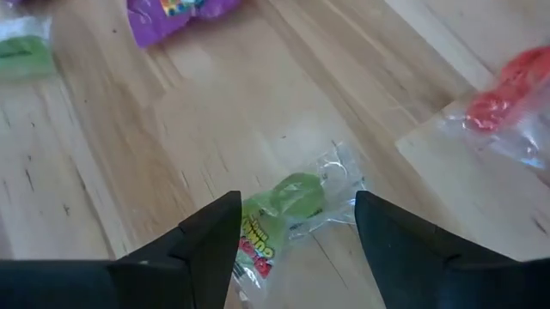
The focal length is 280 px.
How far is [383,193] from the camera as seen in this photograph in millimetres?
116

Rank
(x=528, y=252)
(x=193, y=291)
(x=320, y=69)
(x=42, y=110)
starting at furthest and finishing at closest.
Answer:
(x=42, y=110) > (x=320, y=69) > (x=528, y=252) > (x=193, y=291)

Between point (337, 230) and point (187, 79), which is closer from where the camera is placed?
point (337, 230)

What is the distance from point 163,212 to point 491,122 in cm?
14.9

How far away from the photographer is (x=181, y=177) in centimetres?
13.2

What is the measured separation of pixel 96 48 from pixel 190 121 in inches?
3.16

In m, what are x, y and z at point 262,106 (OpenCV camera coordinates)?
(-0.007, -0.024, 0.135)

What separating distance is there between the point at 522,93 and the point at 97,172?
199 mm

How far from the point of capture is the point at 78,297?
36 millimetres

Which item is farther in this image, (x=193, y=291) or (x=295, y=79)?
(x=295, y=79)

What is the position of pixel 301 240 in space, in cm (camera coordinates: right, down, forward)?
(1.0, 3.5, 11.6)

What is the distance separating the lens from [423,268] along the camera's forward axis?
0.066m

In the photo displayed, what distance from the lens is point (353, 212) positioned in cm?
11.6

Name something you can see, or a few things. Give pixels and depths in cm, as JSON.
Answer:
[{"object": "red wrapped sweet", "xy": [508, 90], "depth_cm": 11.6}, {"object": "green wrapped sweet", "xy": [288, 206], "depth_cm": 12.1}]

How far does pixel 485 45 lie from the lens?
125 millimetres

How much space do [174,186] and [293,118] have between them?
64 mm

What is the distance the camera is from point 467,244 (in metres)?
0.065

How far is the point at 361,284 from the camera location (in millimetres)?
109
